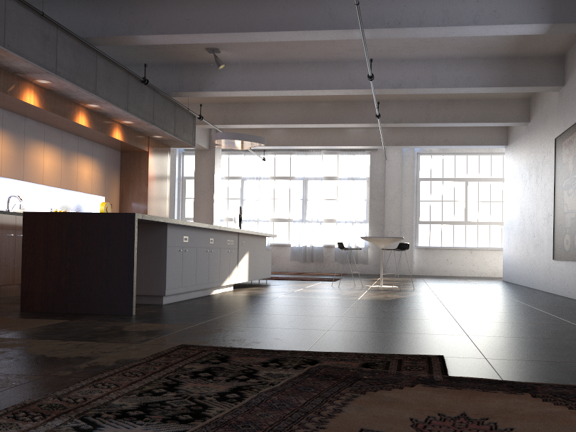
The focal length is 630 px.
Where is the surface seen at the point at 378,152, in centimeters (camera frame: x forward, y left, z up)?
(1930, -278, 194)

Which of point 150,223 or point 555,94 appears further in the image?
point 555,94

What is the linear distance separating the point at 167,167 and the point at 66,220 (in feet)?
22.2

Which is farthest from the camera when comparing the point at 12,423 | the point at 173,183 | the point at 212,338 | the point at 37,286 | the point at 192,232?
the point at 173,183

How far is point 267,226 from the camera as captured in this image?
19.7 meters

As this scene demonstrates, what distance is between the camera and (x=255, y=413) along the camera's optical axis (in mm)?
2289

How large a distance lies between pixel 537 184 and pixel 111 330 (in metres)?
9.83

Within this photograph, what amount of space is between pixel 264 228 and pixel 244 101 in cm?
619

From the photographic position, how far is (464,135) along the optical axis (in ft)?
53.1

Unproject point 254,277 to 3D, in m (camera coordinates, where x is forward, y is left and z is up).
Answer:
(11.17, 0.60, -1.09)

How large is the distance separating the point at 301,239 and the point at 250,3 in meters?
11.6

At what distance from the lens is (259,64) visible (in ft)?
37.1

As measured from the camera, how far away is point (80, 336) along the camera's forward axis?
4438 mm

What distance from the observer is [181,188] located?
2043cm

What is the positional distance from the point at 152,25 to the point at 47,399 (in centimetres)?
697

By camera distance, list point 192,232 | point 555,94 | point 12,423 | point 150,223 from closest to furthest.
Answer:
1. point 12,423
2. point 150,223
3. point 192,232
4. point 555,94

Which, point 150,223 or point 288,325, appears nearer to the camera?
point 288,325

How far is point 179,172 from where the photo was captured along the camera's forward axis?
67.0 feet

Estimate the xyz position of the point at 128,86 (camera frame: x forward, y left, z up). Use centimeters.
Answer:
(987, 245, 199)

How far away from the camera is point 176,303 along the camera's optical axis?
7249 mm

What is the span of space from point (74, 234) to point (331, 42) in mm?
5670

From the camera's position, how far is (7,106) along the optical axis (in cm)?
836

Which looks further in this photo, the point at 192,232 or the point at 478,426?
the point at 192,232
